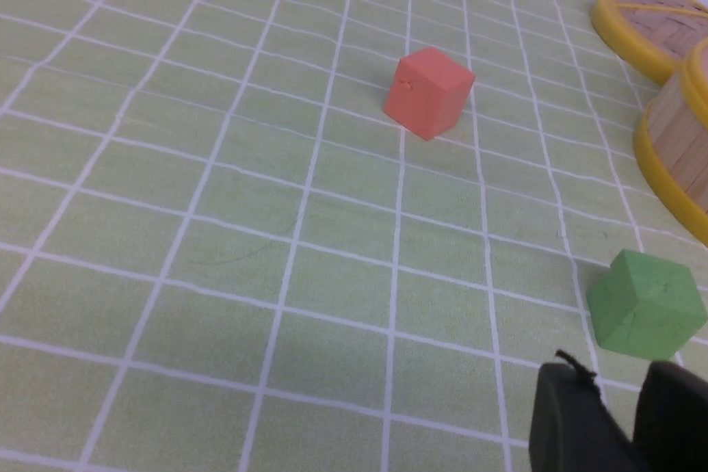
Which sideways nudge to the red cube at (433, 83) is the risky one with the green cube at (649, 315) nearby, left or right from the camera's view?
right
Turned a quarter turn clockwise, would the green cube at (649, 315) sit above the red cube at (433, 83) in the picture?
no
